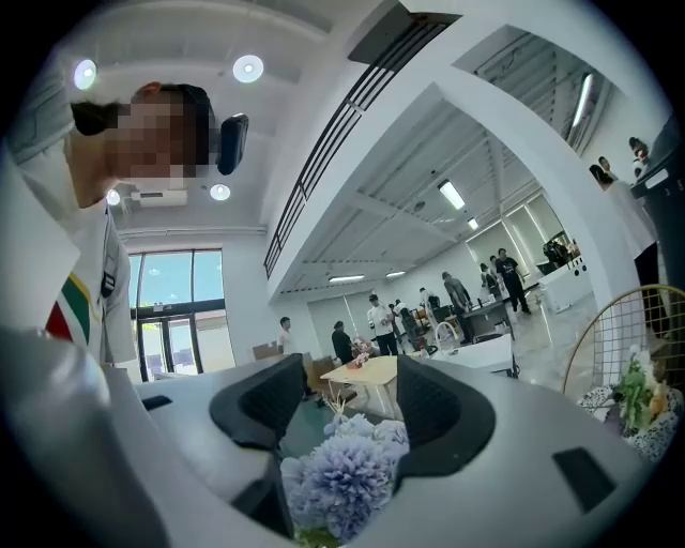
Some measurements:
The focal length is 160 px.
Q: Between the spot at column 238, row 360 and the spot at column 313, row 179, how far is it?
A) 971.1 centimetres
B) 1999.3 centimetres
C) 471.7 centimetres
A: C)
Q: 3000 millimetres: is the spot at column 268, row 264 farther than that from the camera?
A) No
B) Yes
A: B)
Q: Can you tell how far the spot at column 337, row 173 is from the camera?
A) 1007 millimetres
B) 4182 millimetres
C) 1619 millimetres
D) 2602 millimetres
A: C)
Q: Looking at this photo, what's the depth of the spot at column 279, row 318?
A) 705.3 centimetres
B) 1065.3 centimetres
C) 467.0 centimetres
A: C)
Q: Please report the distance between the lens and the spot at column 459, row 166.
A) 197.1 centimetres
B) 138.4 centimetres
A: A)
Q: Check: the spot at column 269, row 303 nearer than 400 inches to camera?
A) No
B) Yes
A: B)
